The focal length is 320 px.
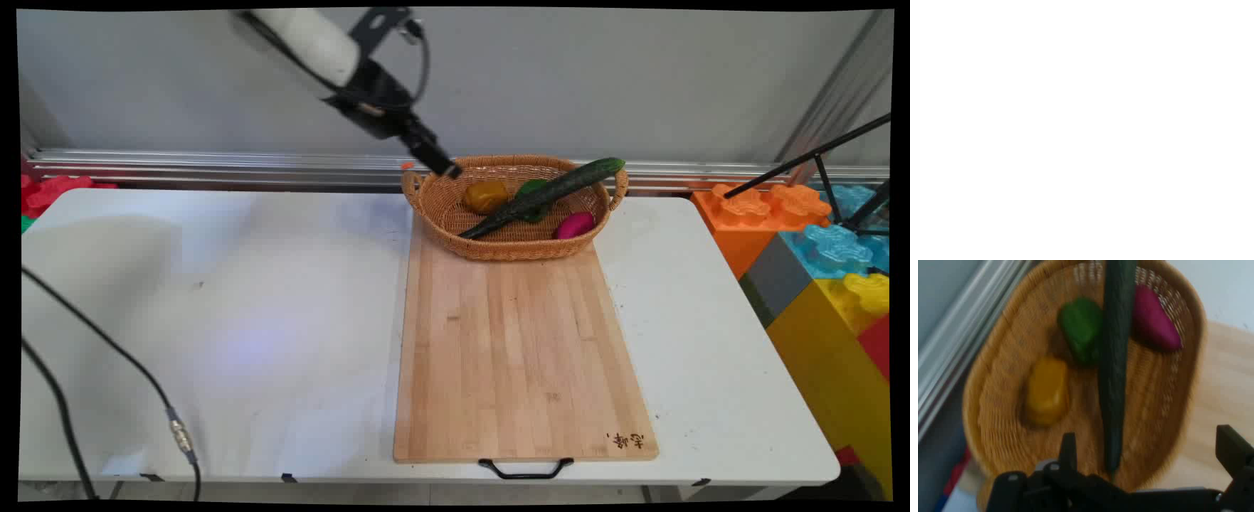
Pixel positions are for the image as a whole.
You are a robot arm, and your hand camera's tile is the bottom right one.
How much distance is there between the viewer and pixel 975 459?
35.0 cm

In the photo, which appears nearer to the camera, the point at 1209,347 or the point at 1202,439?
the point at 1202,439

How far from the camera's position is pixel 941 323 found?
20.46 inches

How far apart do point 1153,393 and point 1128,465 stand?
10.5cm

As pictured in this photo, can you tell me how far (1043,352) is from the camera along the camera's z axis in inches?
18.38

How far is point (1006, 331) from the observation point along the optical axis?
0.427 meters

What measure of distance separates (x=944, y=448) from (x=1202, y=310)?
1.399ft

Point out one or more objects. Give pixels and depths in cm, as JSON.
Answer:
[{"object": "blocky yellow bell pepper", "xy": [1047, 391], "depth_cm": 38.5}, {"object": "long dark green cucumber", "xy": [1116, 359], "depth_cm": 37.1}, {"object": "lumpy green bell pepper", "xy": [1081, 327], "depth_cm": 41.0}]

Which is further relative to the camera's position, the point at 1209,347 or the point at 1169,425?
the point at 1209,347

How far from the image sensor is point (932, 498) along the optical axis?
0.496 metres

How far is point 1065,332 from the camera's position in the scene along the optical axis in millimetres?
414

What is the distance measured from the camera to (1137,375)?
448mm

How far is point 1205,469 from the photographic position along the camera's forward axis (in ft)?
1.295

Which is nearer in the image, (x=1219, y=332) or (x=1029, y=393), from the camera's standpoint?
(x=1029, y=393)

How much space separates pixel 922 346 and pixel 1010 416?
7.59 inches

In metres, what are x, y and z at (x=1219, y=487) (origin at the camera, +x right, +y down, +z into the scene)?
(0.161, 0.123, 0.386)

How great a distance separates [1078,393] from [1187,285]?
20.5 cm

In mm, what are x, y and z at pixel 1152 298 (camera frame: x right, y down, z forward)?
(93, -123, 448)
